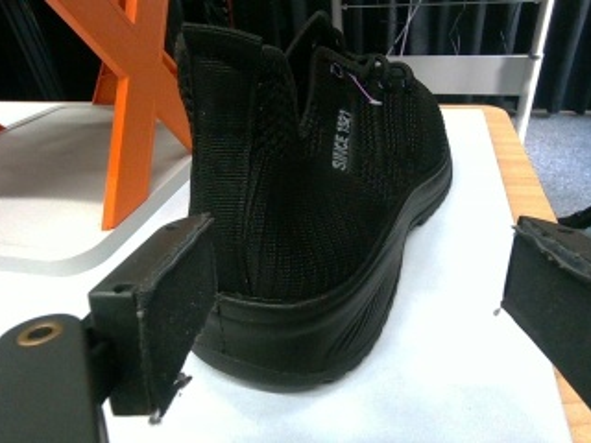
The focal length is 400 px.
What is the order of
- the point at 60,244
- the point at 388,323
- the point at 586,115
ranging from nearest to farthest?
the point at 388,323
the point at 60,244
the point at 586,115

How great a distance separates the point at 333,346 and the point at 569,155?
1.822m

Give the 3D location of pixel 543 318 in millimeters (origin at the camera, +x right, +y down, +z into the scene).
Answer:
(54, 21, 83)

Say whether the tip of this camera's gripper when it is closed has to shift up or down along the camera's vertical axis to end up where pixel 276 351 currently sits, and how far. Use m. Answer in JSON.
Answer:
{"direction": "down", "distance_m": 0.039}

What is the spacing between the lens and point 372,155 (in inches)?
7.42

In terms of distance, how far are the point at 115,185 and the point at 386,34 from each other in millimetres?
1906

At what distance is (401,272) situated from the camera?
0.205 meters

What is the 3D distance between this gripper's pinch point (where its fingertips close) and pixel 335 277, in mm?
38

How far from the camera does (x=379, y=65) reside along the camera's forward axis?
0.228m

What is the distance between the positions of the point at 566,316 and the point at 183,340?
7.6 cm

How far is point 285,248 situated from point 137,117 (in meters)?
0.167

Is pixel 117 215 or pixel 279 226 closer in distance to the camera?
pixel 279 226

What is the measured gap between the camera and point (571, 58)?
1.744 meters

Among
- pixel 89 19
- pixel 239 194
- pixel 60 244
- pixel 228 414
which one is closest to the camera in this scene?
pixel 239 194

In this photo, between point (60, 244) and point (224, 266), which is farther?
point (60, 244)

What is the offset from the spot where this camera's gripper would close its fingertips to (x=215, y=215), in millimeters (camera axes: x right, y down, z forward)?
(-42, -9, 21)

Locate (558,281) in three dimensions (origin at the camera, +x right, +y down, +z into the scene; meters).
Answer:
(0.053, 0.012, 0.078)

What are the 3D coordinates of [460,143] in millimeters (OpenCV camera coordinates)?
(141, -67, 332)

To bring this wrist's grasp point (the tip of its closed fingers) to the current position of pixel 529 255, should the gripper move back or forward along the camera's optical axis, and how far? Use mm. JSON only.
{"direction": "back", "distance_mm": 25}

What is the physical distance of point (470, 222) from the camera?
0.776 feet

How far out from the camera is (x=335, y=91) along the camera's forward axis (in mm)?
196

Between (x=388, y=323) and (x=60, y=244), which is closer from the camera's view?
(x=388, y=323)

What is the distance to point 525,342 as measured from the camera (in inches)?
6.37

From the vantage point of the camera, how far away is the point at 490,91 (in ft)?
5.057

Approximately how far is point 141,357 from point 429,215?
206 millimetres

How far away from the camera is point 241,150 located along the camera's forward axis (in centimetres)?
12.6

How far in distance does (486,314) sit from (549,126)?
2.052 metres
